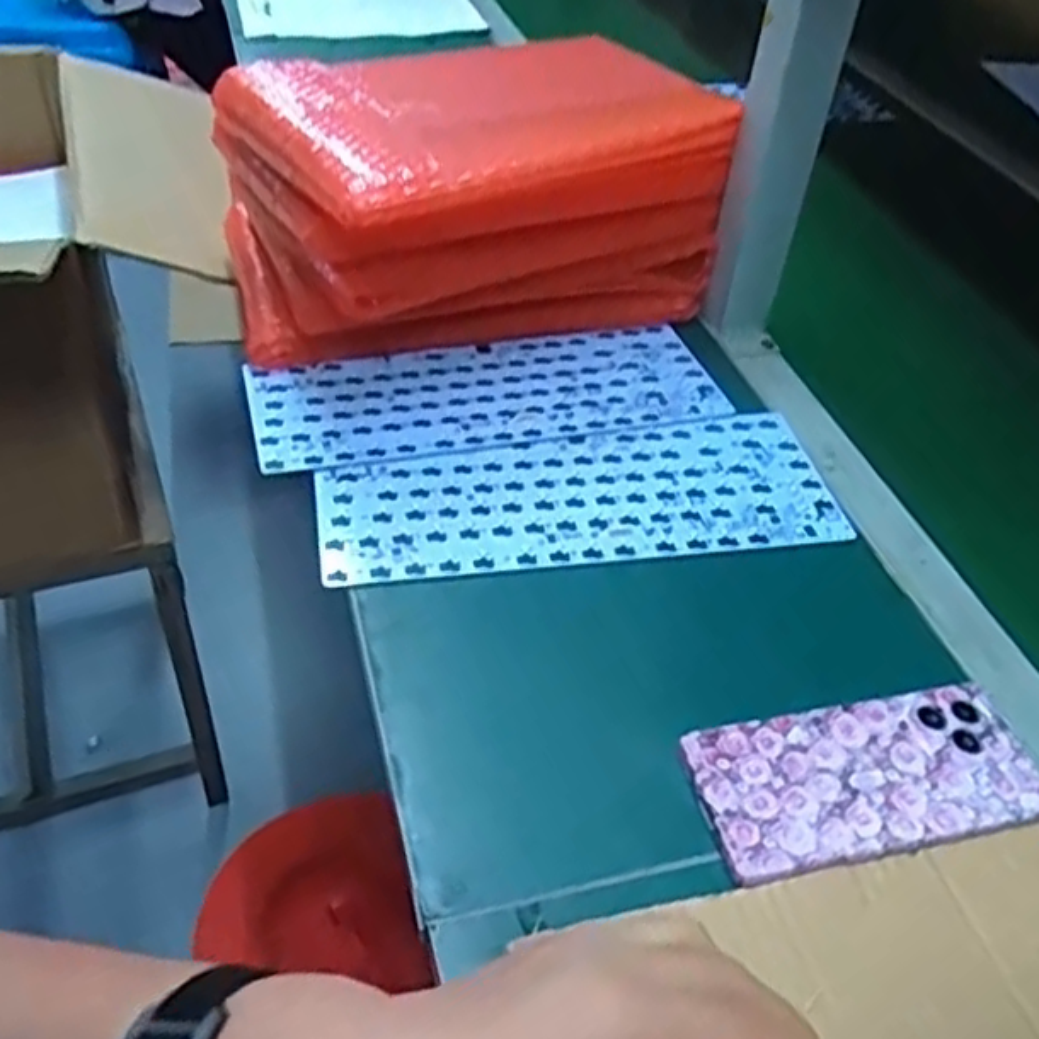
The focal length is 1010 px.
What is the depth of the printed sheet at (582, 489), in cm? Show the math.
Opposite edges: (318, 528), (824, 482)
Real span ≈ 30.7 cm
Span in pixels = sqrt((824 - 318)^2 + (528 - 482)^2) = 508 px
Distance = focal length * real span / span in pixels = 1010 * 30.7 / 508 = 61.0 cm
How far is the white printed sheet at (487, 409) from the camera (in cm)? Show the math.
Opposite edges: (252, 421), (710, 378)
Real span ≈ 30.8 cm
Span in pixels = sqrt((710 - 252)^2 + (421 - 378)^2) = 460 px
Distance = focal length * real span / span in pixels = 1010 * 30.8 / 460 = 67.6 cm
